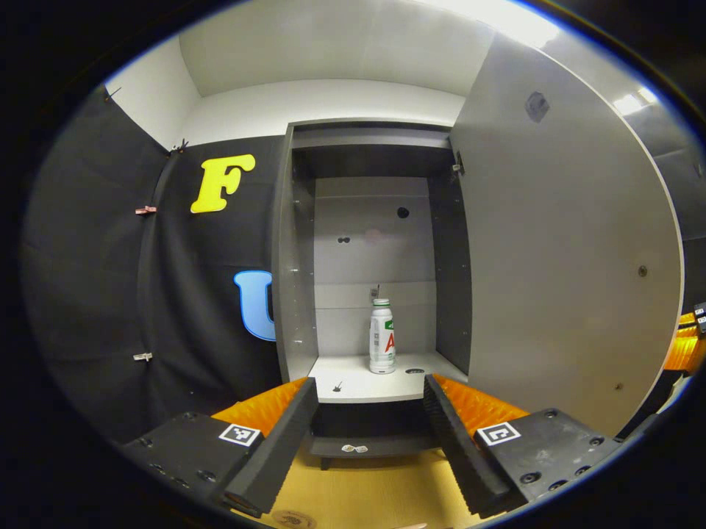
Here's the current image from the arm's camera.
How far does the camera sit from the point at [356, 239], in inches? 26.2
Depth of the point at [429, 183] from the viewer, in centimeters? 64.5
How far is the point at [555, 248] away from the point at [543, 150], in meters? 0.129
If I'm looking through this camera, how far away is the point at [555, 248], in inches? 7.2
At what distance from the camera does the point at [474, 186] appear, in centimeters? 35.2
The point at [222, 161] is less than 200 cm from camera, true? yes
